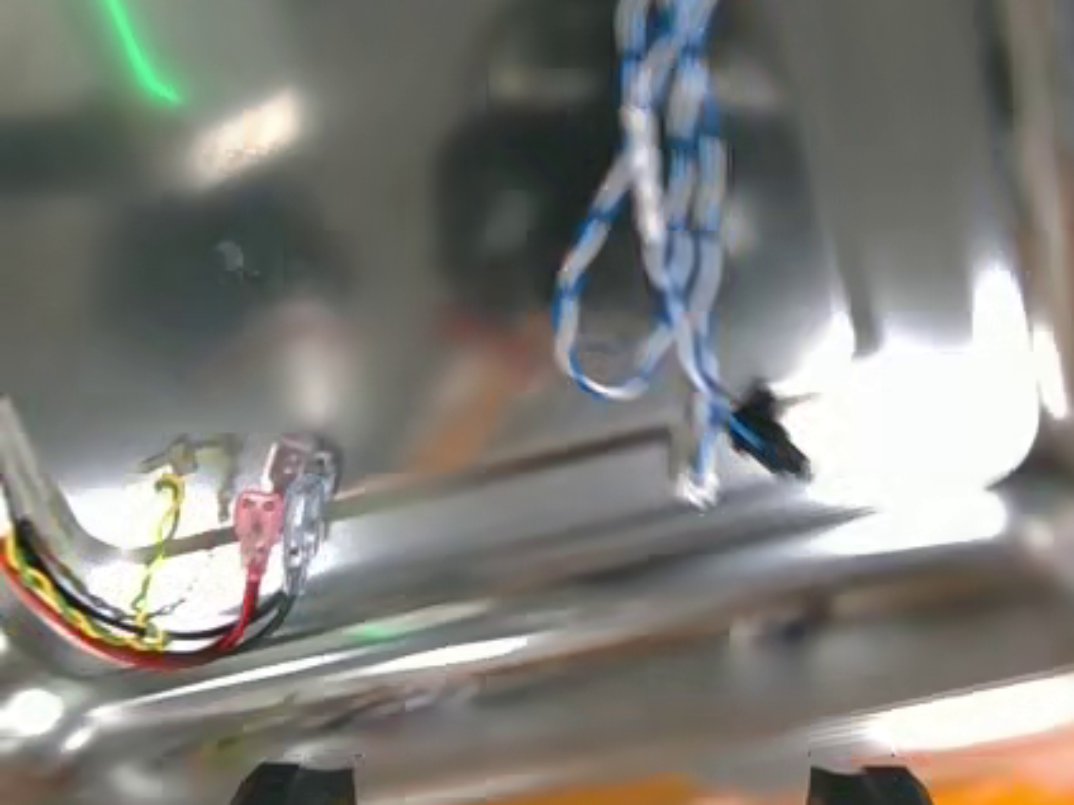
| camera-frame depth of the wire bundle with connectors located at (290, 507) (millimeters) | 184 |
